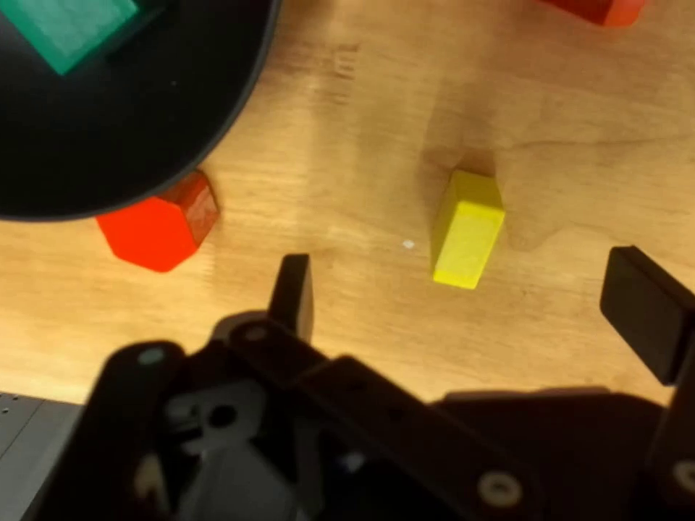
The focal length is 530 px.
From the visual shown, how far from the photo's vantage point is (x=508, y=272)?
0.784 feet

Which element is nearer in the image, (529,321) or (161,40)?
(161,40)

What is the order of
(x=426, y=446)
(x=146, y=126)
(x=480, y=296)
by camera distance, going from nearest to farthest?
(x=426, y=446) < (x=146, y=126) < (x=480, y=296)

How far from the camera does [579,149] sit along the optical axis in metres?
0.20

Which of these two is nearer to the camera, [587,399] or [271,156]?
[587,399]

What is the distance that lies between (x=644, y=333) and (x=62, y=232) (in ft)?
0.83

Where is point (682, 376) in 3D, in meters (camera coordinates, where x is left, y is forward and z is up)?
(-0.055, 0.083, -0.019)

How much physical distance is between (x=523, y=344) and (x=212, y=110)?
0.18 m

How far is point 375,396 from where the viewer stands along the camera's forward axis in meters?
0.08

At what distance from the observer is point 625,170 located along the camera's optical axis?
8.11 inches

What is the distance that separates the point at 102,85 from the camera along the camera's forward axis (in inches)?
8.23

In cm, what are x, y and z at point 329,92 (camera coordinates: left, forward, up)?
(0.7, 21.0, 6.6)

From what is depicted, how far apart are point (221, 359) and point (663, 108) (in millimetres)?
184

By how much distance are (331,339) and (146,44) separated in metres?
0.16

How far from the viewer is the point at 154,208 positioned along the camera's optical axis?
0.21m

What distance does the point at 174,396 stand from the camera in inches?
3.81

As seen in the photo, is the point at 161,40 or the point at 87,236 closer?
the point at 161,40

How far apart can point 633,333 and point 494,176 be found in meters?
0.10

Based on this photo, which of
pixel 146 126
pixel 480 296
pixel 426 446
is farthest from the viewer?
pixel 480 296

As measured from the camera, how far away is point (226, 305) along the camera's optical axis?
0.28m

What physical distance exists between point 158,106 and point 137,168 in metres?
0.03

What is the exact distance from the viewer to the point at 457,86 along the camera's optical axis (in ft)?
0.66

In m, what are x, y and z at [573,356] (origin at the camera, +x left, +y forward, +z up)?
(-0.113, 0.257, -0.048)
